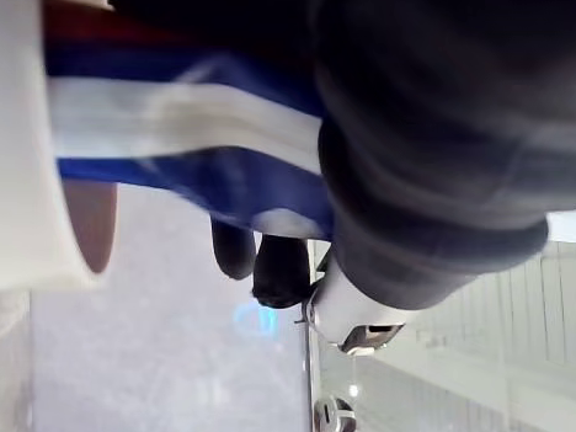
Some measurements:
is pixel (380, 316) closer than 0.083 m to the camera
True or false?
False
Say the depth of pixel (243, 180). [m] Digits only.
0.103
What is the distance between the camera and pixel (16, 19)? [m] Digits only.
0.074
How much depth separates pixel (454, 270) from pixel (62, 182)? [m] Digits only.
0.021
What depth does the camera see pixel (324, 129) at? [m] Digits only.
0.087
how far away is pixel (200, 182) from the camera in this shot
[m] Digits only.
0.105
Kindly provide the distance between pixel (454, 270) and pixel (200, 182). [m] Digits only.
0.070
